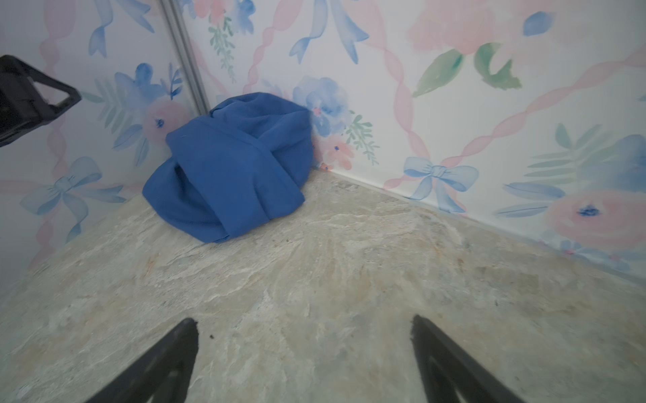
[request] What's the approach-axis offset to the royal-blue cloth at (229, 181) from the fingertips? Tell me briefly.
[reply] The axial distance from the jaws to the royal-blue cloth at (229, 181) is 14.6 inches.
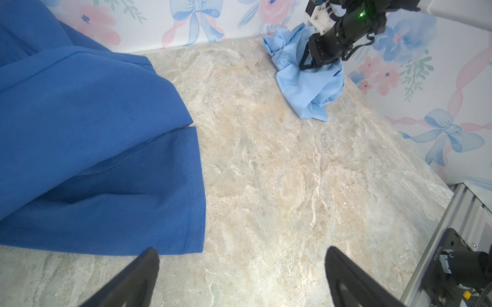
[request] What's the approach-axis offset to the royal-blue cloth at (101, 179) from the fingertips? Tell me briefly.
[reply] The axial distance from the jaws to the royal-blue cloth at (101, 179) is 6.8 inches.
